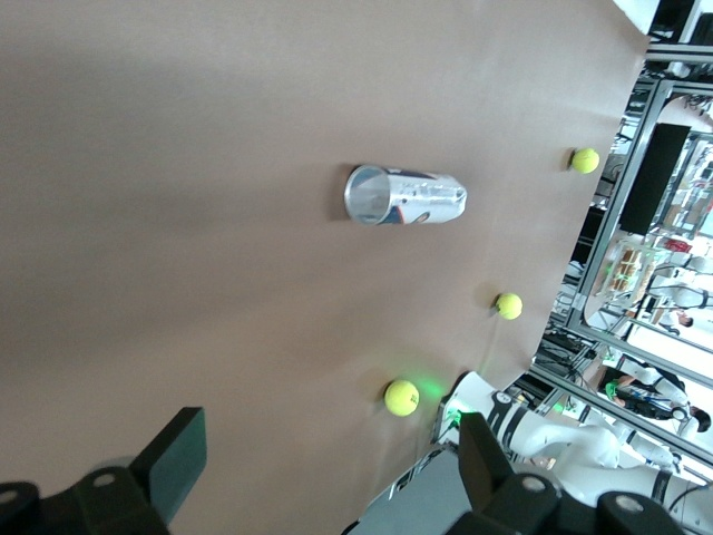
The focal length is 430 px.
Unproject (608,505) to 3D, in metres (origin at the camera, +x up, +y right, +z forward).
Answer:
(-0.053, 0.056, 0.096)

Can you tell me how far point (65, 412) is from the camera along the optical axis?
0.393 meters

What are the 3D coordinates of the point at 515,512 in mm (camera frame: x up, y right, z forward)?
(-53, 34, 95)

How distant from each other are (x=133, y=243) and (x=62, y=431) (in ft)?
0.622

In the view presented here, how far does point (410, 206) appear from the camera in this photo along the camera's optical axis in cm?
56.5

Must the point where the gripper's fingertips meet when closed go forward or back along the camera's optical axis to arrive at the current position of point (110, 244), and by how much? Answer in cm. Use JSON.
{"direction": "forward", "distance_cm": 20.6}

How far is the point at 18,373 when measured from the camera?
352mm

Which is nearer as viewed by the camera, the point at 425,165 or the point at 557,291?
the point at 425,165

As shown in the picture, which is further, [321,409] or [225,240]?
[321,409]

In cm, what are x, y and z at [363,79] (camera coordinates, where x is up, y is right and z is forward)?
(23.1, 0.5, 51.7)

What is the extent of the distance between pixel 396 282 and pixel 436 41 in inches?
14.48

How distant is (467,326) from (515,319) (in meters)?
0.365

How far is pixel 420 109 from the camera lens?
62.0 centimetres

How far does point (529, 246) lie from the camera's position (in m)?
1.198

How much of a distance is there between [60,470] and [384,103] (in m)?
0.541

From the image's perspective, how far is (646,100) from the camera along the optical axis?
1830mm

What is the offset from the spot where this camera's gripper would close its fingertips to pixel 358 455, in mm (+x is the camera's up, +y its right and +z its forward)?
(-306, 7, 703)

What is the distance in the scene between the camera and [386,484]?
1038 millimetres

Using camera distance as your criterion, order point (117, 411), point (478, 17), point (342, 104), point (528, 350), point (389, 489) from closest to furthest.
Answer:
point (117, 411) < point (342, 104) < point (478, 17) < point (389, 489) < point (528, 350)

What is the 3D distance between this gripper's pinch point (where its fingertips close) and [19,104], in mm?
312

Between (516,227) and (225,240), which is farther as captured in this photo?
(516,227)

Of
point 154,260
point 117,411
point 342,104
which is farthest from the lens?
point 342,104

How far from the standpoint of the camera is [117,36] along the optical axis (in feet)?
1.051

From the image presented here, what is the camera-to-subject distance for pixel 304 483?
2.471 feet

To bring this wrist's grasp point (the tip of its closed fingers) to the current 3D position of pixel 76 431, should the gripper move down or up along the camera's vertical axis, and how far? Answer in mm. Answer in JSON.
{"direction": "down", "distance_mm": 90}

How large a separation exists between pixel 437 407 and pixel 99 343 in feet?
2.891

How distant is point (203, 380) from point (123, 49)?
343 mm
